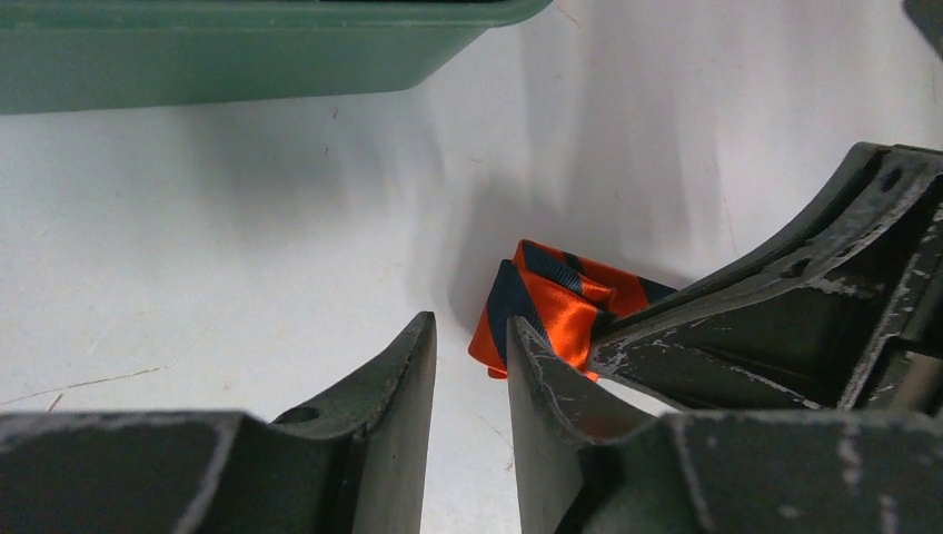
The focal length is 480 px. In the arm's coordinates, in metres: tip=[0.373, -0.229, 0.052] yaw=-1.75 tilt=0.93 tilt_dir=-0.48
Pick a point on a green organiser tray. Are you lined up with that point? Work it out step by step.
Green organiser tray: pixel (96, 55)
Where the gripper would land, going straight down: (426, 311)
Error right in the image ≈ -0.089 m
Error up in the image ≈ 0.062 m
Image right, in the arm's axes = (cos(yaw), sin(yaw)) = (cos(-1.75), sin(-1.75)) = (-0.178, -0.984)
Image up, in the arm's axes = (-sin(yaw), cos(yaw)) = (0.984, -0.178)
Move = error right × image right + error up × image up = -0.089 × (-0.178, -0.984) + 0.062 × (0.984, -0.178) = (0.077, 0.077) m
New position = tip + move = (0.373, -0.229) + (0.077, 0.077) = (0.450, -0.152) m
Distance to move = √(0.077² + 0.077²) = 0.109 m
Lined up (within 0.02 m)? 0.109 ≥ 0.02, so no
